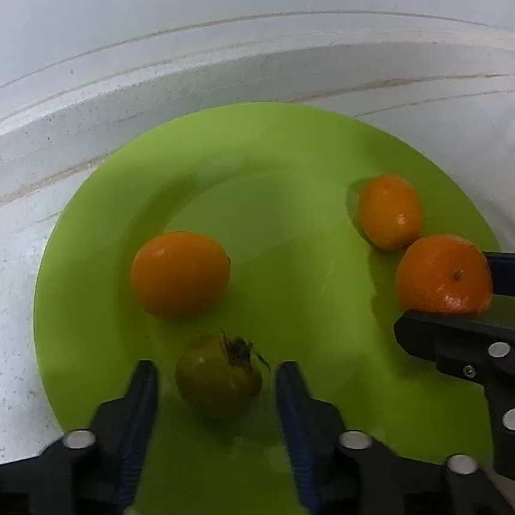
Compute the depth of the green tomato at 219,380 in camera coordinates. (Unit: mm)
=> 111 mm
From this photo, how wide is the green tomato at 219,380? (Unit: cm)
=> 2.7 cm
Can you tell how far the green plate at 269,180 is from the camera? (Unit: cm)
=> 18.6 cm
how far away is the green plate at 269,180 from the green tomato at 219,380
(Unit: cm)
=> 11.5 cm
